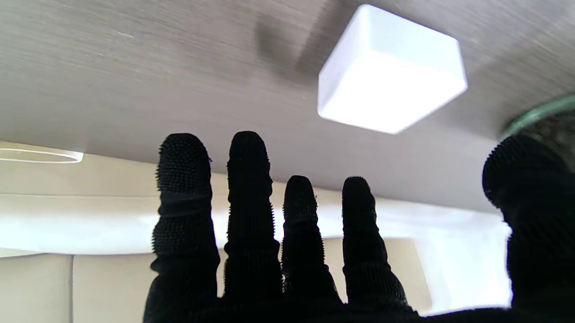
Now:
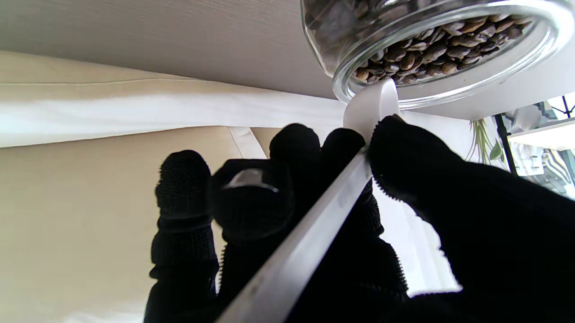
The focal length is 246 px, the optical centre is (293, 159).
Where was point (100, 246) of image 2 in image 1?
out of view
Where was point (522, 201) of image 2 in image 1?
on the gripper
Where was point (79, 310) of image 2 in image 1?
out of view
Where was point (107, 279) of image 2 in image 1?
out of view
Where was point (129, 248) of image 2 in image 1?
out of view
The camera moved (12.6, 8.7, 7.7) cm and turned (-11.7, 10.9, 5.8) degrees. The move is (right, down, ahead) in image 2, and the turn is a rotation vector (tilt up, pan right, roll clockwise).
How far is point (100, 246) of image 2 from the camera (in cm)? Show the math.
Same point in image 1: out of view, so can't triangulate
Depth ≈ 25.6 cm
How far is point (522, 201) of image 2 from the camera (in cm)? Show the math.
Same point in image 1: it moves with the camera, so can't triangulate
Depth ≈ 5.3 cm
